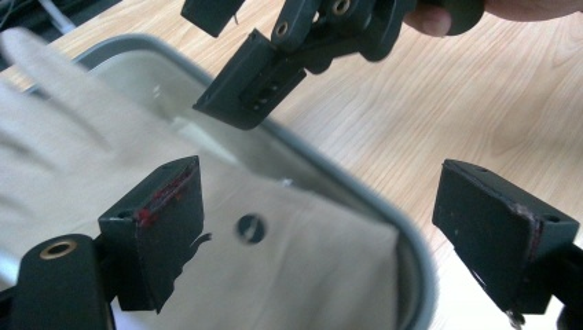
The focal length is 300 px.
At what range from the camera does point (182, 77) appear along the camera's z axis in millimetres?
217

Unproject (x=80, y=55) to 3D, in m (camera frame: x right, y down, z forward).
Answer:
(-0.151, -0.079, 0.212)

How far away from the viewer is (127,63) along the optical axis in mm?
231

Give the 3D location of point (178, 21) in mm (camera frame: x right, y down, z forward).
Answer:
(-142, -180, 372)

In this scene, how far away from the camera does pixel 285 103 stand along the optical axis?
29.1 centimetres

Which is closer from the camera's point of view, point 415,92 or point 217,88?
point 217,88

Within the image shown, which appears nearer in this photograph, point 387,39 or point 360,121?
point 387,39

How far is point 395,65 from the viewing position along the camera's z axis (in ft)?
0.995

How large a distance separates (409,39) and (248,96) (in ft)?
0.918

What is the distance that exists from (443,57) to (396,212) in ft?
0.765

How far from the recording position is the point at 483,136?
25.5 cm

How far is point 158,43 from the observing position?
0.213 m

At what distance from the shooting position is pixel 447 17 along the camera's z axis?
0.426 ft

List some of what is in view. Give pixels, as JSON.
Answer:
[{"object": "small snap button", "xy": [250, 228]}, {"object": "glove cuff", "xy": [296, 274]}]

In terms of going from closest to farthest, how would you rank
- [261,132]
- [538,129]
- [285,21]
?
[285,21] → [261,132] → [538,129]

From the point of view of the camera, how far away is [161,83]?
0.248 m

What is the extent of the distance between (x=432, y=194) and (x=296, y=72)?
178 mm

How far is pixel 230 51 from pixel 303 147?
0.223m
